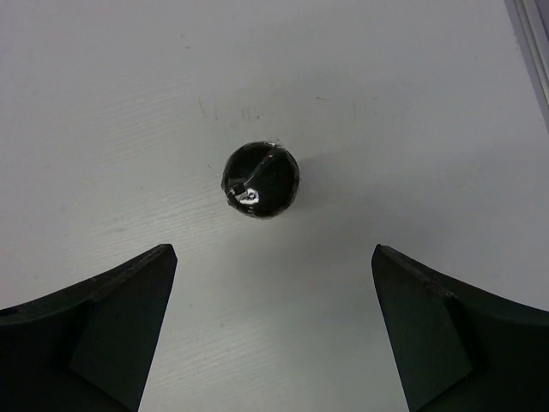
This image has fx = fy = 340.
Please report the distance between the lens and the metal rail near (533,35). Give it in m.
0.291 meters
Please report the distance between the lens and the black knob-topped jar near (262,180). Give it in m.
0.174 meters
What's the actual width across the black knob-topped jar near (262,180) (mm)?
39 millimeters
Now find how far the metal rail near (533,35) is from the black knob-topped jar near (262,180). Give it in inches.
11.6 inches
